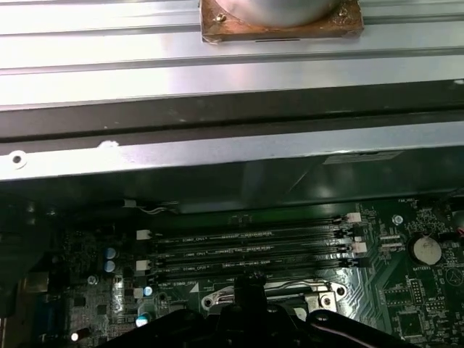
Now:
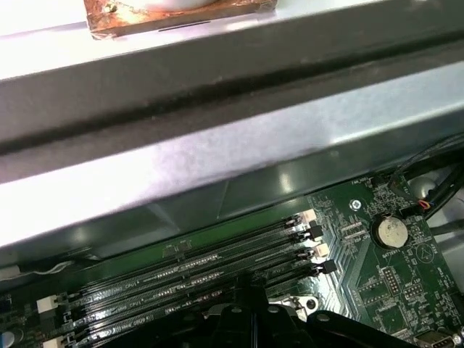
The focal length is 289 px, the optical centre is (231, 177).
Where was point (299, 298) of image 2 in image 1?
[331, 283]
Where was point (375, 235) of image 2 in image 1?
[409, 249]
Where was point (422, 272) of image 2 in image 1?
[447, 292]
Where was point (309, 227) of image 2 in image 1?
[352, 227]
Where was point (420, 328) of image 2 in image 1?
[434, 338]
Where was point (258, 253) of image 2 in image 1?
[305, 238]
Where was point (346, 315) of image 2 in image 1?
[369, 308]
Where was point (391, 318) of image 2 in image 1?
[409, 322]
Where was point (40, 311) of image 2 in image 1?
[137, 238]
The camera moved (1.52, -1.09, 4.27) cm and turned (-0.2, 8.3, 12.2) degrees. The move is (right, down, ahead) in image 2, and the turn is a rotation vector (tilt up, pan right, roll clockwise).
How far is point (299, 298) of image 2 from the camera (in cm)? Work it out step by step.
Same point in image 1: (331, 283)
Lens distortion: small
Without the rotation = (331, 283) rotated by (0.2, -8.3, -12.2) degrees = (305, 259)
Disparity in y = 259 - 298 = -39 px
Pixels from centre = 259 - 177 = 82 px
Depth = (focal length × move down - pixels from centre × move ahead) / disparity = (289 × (-1.09) - 82 × 4.27) / (-39) = (-315.01 - 350.14) / (-39) = -665.15 / (-39) = 17.1 cm
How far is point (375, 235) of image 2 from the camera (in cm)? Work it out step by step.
Same point in image 1: (409, 249)
Lens distortion: small
Without the rotation = (409, 249) rotated by (0.2, -8.3, -12.2) degrees = (366, 211)
Disparity in y = 211 - 235 = -24 px
Pixels from centre = 211 - 177 = 34 px
Depth = (focal length × move down - pixels from centre × move ahead) / disparity = (289 × (-1.09) - 34 × 4.27) / (-24) = (-315.01 - 145.18) / (-24) = -460.19 / (-24) = 19.2 cm
